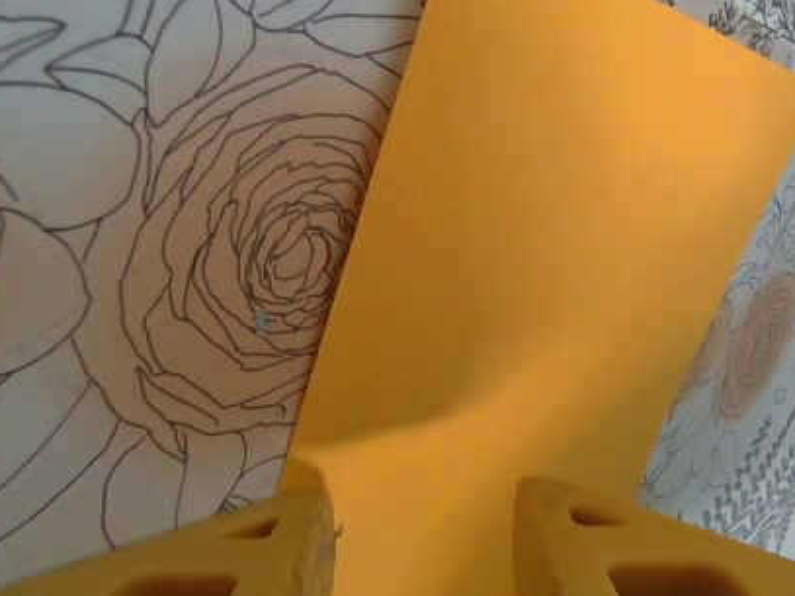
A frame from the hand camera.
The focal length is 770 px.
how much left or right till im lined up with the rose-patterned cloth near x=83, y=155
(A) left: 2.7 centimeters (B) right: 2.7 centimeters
(A)
